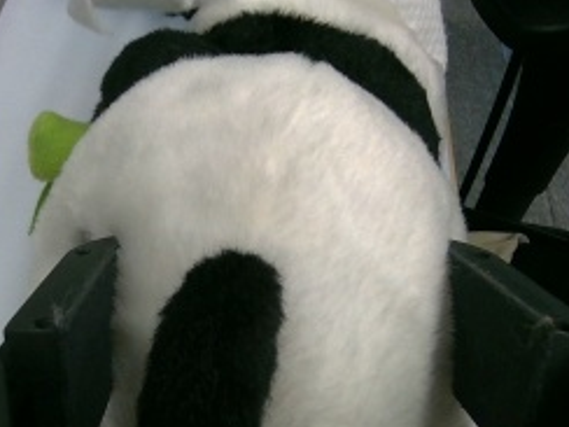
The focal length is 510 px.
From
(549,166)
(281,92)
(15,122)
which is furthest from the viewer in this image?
(549,166)

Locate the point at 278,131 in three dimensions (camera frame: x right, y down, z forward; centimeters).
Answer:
(-0.1, -1.4, 8.7)

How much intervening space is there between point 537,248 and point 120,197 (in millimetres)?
434

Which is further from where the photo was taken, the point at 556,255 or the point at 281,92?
the point at 556,255

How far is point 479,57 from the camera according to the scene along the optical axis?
1.458m

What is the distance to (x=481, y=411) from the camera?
0.081 m

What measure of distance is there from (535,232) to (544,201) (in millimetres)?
752

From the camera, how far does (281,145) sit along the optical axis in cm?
8.6

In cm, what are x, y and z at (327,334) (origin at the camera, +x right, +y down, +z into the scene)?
(0.7, 1.9, 7.9)

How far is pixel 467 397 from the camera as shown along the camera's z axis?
0.085 m

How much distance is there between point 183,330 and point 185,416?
0.013m

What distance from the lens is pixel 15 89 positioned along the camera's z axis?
0.297 meters

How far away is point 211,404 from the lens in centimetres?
6.9

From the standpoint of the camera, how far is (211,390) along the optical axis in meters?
0.070

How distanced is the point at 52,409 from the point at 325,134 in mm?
60

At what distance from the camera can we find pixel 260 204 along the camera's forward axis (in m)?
0.082

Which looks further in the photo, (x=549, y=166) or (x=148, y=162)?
(x=549, y=166)

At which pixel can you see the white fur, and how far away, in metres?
(285, 178), 0.084 metres
